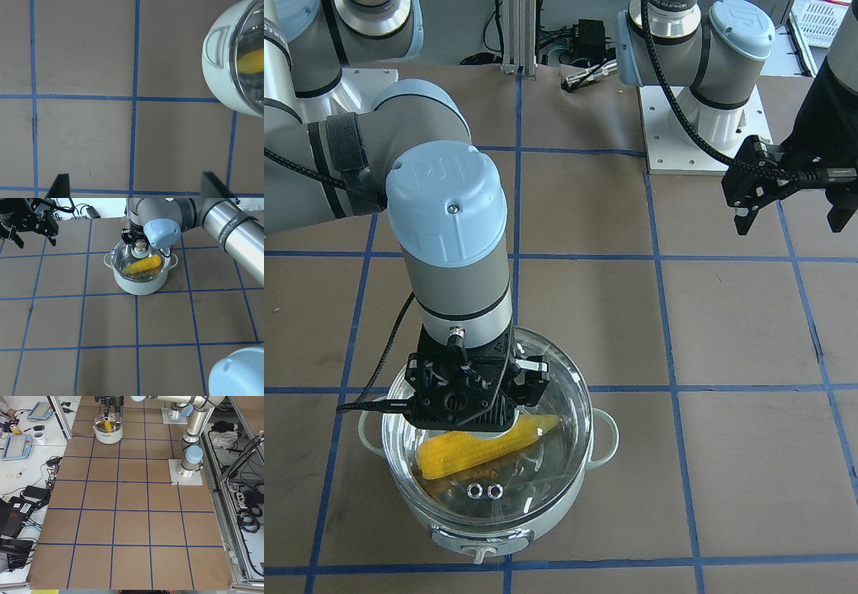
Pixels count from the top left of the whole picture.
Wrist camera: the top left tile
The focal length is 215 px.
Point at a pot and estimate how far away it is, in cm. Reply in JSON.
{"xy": [217, 76], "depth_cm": 41.1}
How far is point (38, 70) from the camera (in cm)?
50.7
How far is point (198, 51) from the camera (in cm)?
49.5
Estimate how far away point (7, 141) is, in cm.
53.1
